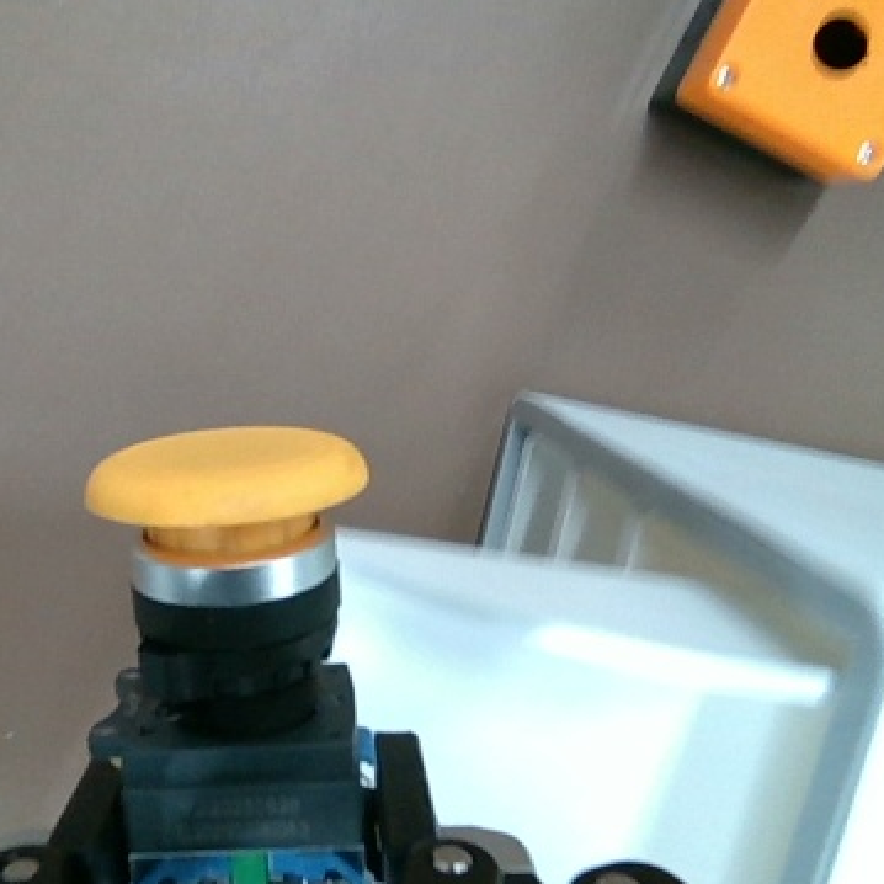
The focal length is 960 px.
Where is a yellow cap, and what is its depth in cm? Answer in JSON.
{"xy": [230, 491], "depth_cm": 12.8}
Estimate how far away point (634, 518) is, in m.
0.296
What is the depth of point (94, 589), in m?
0.457
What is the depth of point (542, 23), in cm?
40.7
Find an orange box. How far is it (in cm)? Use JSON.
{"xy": [833, 35], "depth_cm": 36.0}
